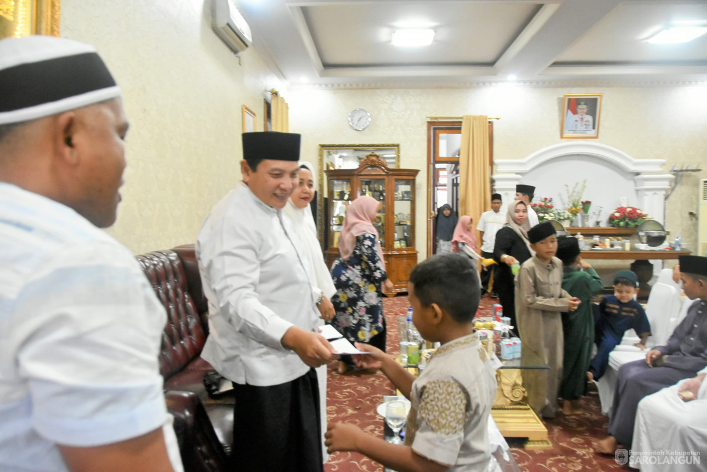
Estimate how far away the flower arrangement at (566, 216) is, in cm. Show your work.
Opposite edges: (554, 215), (576, 215)
Actual size ≈ 34.5 cm
Size in pixels = 576 − 554 = 22 px
Focal length ≈ 430 px
Distance from the camera = focal length × actual size ÷ size in pixels = 430 × 34.5 ÷ 22 = 674.3 cm
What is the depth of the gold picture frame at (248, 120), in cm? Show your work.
Opposite edges: (244, 104), (245, 132)
Actual size ≈ 31.4 cm
Size in pixels = √((245 − 244)² + (132 − 104)²) = 28 px
Distance from the camera = focal length × actual size ÷ size in pixels = 430 × 31.4 ÷ 28 = 482.2 cm
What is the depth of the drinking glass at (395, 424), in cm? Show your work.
Opposite edges: (396, 400), (394, 443)
Actual size ≈ 18.5 cm
Size in pixels = √((396 − 394)² + (443 − 400)²) = 43 px
Distance from the camera = focal length × actual size ÷ size in pixels = 430 × 18.5 ÷ 43 = 185.0 cm
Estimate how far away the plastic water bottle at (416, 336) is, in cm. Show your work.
Opposite edges: (411, 308), (411, 365)
Actual size ≈ 36.2 cm
Size in pixels = 365 − 308 = 57 px
Distance from the camera = focal length × actual size ÷ size in pixels = 430 × 36.2 ÷ 57 = 273.1 cm
